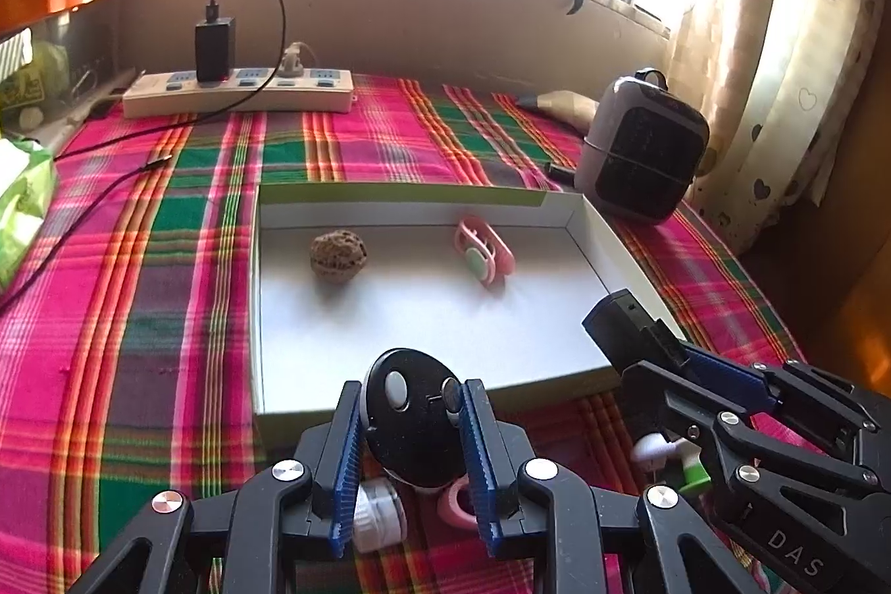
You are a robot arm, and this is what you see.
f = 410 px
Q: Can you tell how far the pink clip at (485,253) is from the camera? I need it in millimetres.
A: 250 mm
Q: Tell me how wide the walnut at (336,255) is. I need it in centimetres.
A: 3 cm
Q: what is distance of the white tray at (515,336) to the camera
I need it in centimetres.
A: 23 cm
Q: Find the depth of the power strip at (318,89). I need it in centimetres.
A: 37 cm
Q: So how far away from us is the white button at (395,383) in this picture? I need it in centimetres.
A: 11 cm
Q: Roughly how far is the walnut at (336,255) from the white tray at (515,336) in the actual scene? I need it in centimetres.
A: 11 cm
